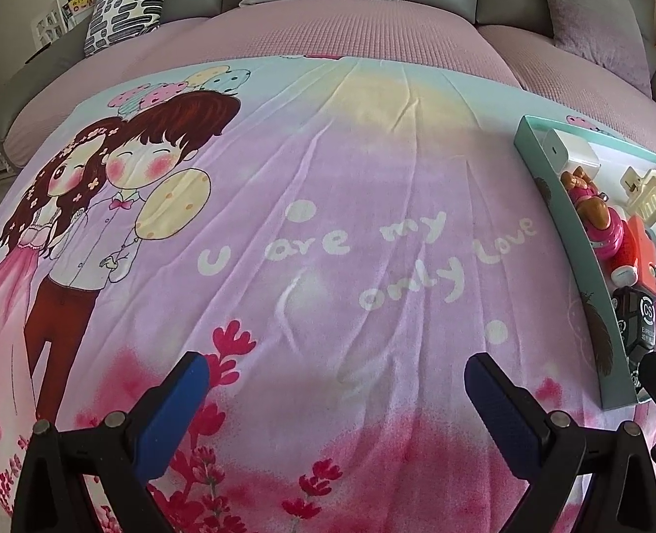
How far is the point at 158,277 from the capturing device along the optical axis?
165 mm

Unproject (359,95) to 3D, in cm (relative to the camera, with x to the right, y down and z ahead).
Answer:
(2.8, -15.8, 24.6)

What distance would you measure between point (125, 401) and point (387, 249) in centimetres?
17.2

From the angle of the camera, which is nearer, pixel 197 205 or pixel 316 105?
pixel 197 205

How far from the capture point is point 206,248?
174 mm

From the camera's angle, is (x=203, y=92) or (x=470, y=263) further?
(x=203, y=92)

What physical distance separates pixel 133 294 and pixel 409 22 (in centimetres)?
57.9

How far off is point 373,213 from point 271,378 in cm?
11.1

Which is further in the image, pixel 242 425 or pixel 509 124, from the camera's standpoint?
pixel 509 124

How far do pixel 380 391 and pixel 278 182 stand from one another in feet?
0.474

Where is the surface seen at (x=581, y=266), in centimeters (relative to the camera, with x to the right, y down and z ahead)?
(15.8, 0.0, 14.0)

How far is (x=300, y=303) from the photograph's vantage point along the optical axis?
0.154 m

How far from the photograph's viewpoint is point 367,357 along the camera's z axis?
0.453 ft

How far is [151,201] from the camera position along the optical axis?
19.9 centimetres

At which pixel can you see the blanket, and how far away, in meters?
(336, 225), 0.178 meters

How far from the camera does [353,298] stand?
0.155 meters

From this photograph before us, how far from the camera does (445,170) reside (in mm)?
196

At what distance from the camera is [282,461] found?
0.373ft
